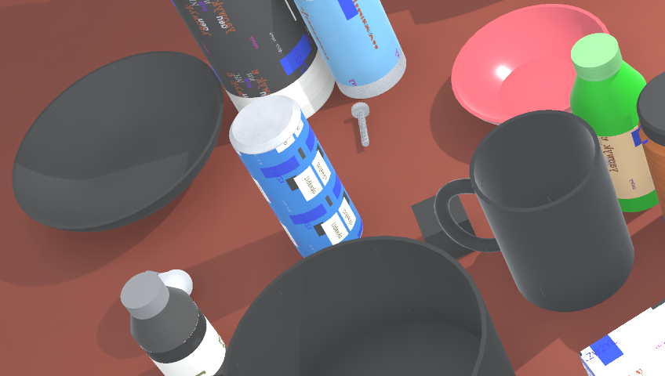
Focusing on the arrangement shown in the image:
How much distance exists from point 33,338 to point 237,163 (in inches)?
8.44

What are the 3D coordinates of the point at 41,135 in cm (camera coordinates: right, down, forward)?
(-25.2, -4.5, 115.4)

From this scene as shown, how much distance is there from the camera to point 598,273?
2.817ft

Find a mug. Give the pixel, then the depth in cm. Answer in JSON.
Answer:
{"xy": [555, 236], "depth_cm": 82.4}

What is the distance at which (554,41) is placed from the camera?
1.034m

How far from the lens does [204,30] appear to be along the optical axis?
102.7cm

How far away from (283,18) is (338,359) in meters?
0.280

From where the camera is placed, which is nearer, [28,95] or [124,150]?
[124,150]

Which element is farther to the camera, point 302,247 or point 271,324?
point 302,247

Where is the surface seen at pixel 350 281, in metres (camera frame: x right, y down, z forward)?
(0.012, 0.062, 0.888)

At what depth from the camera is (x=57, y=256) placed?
1.099m

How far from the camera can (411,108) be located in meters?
1.061

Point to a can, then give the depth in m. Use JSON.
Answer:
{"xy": [294, 174], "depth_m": 0.914}

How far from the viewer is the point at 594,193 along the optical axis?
2.679 feet

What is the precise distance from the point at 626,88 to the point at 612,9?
0.224m

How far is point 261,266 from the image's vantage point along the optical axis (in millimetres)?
1009

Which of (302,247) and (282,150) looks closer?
(282,150)

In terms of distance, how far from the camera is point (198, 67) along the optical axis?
1.129 meters

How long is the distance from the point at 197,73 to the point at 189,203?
0.121 metres
